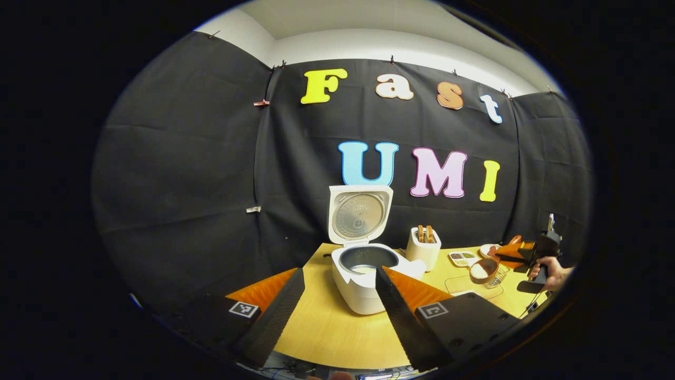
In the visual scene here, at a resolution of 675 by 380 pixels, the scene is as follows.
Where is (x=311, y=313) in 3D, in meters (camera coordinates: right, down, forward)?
(-0.080, 0.408, 0.379)

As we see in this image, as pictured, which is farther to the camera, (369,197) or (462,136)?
(462,136)

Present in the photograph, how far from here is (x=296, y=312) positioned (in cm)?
37.8

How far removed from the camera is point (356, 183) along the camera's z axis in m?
0.889

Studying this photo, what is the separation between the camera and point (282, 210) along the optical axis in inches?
37.25

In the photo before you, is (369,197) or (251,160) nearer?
(369,197)

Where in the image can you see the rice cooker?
(362,274)

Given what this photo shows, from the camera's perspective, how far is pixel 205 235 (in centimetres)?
55.5

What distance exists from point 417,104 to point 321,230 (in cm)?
101.9

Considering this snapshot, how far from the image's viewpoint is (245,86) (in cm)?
67.8

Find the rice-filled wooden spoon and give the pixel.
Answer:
(484, 269)

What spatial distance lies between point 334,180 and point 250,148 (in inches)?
20.72

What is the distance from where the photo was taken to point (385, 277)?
0.403 feet

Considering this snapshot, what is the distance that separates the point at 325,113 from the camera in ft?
2.768

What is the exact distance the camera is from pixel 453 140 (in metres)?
0.782

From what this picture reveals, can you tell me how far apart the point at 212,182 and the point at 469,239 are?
60.30 inches

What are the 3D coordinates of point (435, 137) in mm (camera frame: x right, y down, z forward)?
(556, -363, 798)

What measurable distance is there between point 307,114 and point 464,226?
4.065 ft
